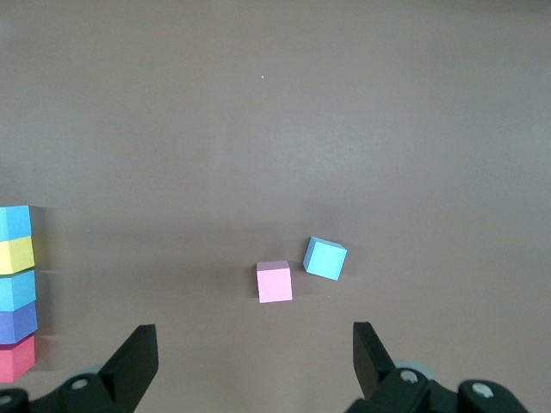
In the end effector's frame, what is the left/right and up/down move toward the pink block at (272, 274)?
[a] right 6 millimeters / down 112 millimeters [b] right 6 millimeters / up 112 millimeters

[a] right 6 millimeters / down 112 millimeters

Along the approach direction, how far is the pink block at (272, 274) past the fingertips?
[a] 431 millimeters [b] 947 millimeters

[a] 431 millimeters

